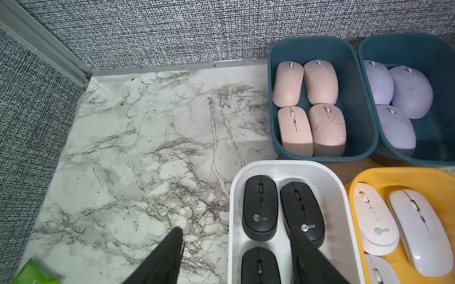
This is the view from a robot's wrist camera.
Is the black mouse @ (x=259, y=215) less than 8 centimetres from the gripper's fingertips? no
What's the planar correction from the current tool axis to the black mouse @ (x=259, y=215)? right by 4.2 centimetres; down by 11.0 centimetres
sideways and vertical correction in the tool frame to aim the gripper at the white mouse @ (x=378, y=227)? right by 21.1 centimetres; down by 11.5 centimetres
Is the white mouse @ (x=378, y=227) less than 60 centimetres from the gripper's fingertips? yes
